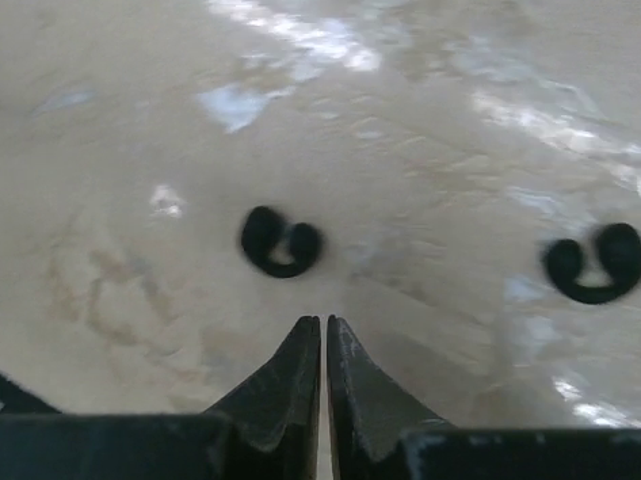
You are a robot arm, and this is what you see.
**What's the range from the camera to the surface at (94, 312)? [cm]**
20.8 centimetres.

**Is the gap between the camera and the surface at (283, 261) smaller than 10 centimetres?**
No.

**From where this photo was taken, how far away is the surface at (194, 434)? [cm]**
3.4 centimetres.

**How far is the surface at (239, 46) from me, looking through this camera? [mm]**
182 millimetres.

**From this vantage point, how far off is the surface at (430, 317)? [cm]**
17.0 centimetres.

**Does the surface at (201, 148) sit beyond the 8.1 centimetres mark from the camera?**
Yes.

